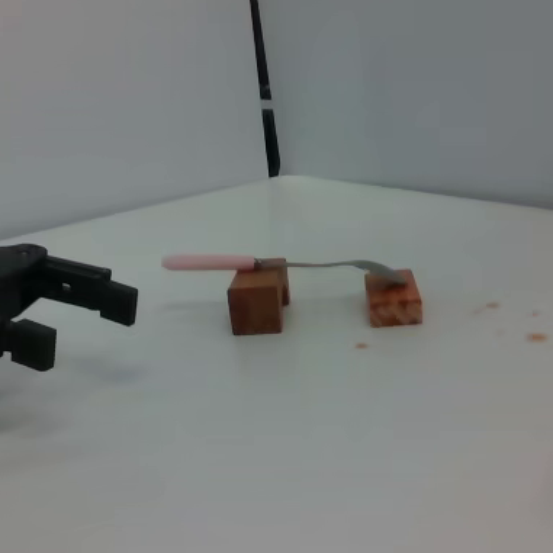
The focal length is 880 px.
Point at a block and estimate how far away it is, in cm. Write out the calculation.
Position in the image: (392, 305)
Edge pixels: (368, 300), (420, 296)
Apparent size = sqrt((420 - 368)**2 + (300 - 296)**2) = 52 px
Actual size ~ 3.1 cm
Depth = focal length * actual size / apparent size = 880 * 3.1 / 52 = 52.5 cm
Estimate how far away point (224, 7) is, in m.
1.019
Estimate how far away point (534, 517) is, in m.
0.324
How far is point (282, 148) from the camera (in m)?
1.085
